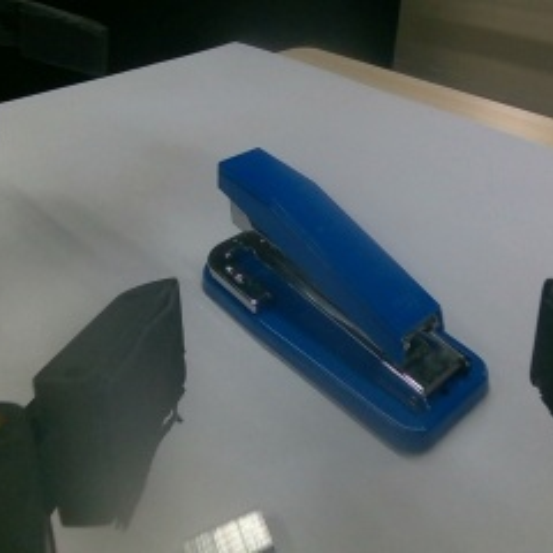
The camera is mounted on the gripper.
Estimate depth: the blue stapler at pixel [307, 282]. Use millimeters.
203
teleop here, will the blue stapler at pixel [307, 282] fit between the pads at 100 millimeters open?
Yes.
